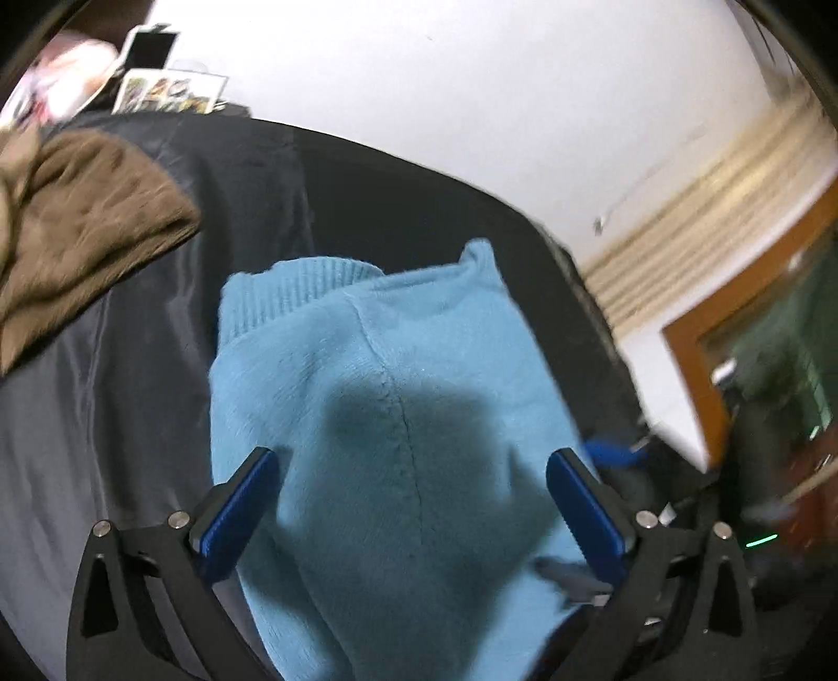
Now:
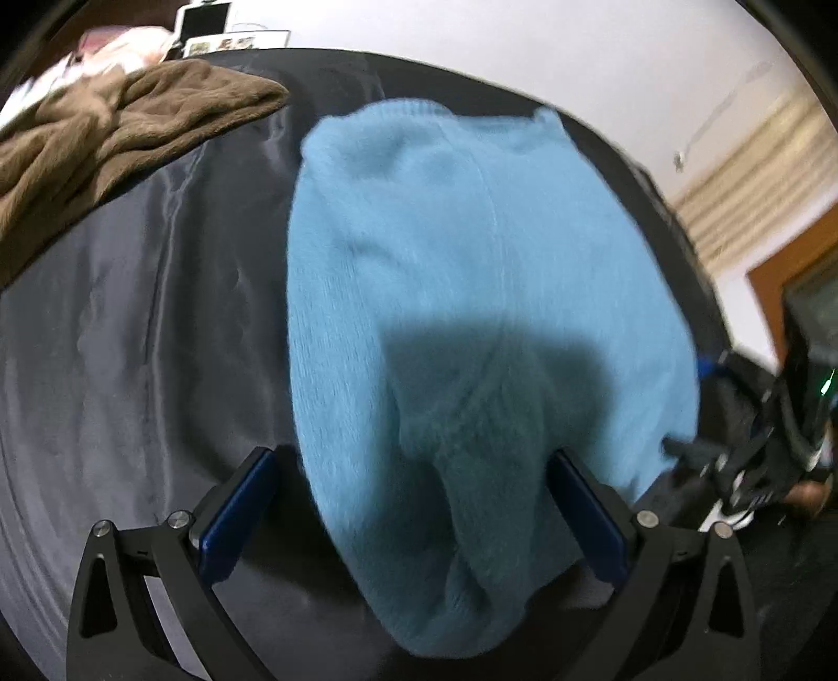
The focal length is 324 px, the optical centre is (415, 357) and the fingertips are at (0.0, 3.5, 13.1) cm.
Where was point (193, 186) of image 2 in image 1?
[101, 379]
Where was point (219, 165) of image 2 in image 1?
[126, 343]
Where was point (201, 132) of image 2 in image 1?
[103, 280]
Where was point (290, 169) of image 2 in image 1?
[203, 357]
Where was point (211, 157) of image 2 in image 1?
[116, 328]
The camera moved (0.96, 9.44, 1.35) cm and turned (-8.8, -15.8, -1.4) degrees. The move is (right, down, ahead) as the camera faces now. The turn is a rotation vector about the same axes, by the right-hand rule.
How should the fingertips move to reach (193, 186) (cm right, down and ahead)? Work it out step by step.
In image 1: (101, 379)
Lens distortion: too large to triangulate
Estimated depth ≈ 15.7 cm
Right of the camera ≈ -15.0 cm
Down from the camera ≈ -11.5 cm
Offset = (right, down, depth) − fingertips = (-15.0, -11.5, 15.7) − (0.0, 3.5, 13.1) = (-15.0, -15.0, 2.6) cm
If I closed now, would that point be between the fingertips? no
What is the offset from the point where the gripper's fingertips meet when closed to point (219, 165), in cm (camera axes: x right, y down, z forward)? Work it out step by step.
In image 1: (126, 343)
Lens distortion: too large to triangulate
Estimated depth ≈ 17.1 cm
Right of the camera ≈ -14.1 cm
Down from the camera ≈ -13.8 cm
Offset = (right, down, depth) − fingertips = (-14.1, -13.8, 17.1) − (0.0, 3.5, 13.1) = (-14.1, -17.3, 4.0) cm
If I closed now, would that point be between the fingertips? no
